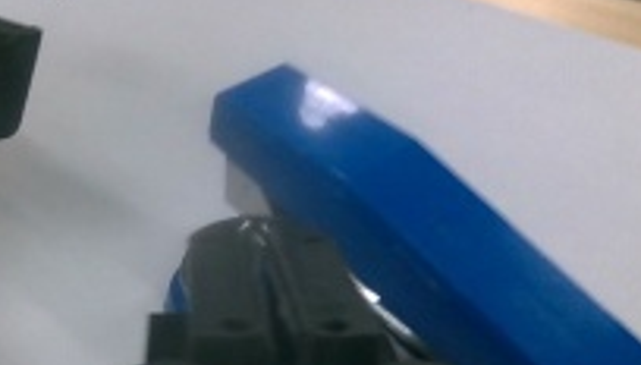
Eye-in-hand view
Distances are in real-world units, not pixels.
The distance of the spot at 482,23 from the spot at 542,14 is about 7 cm.
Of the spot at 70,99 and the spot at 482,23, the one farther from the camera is the spot at 482,23.
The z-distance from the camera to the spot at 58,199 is 21 cm.
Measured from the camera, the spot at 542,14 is 38 cm away.
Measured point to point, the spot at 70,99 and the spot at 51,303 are 11 cm apart.
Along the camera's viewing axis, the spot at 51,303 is 18 cm out.
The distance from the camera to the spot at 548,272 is 13 cm.
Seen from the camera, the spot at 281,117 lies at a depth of 15 cm.
